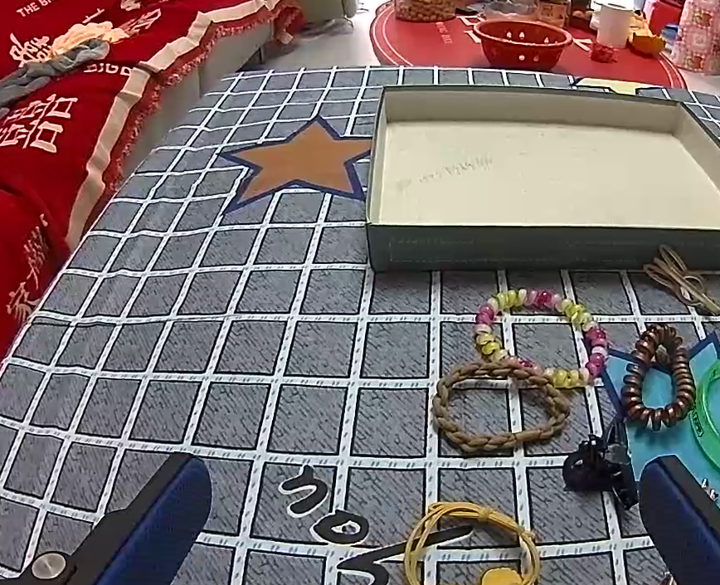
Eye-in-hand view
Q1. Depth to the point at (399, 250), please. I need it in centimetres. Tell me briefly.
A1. The depth of the point at (399, 250) is 29.2 centimetres.

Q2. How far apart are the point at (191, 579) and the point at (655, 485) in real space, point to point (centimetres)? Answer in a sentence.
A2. In the real scene, the point at (191, 579) and the point at (655, 485) are separated by 18.3 centimetres, point to point.

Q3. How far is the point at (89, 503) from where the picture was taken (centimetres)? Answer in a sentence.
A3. Along the camera's viewing axis, the point at (89, 503) is 21.2 centimetres out.

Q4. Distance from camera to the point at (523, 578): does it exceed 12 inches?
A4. No

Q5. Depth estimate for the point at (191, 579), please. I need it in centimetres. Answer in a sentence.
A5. Seen from the camera, the point at (191, 579) lies at a depth of 18.3 centimetres.

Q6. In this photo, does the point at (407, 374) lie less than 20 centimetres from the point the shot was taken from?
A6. No

